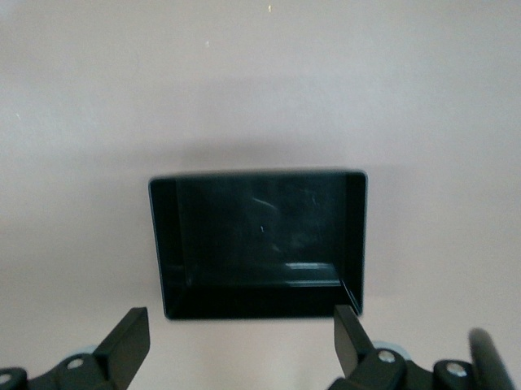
The fingertips would draw even with the box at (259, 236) after a forward move of 16.2 inches.
The off-center distance of the box from the gripper centerline is 0.3 inches to the right.
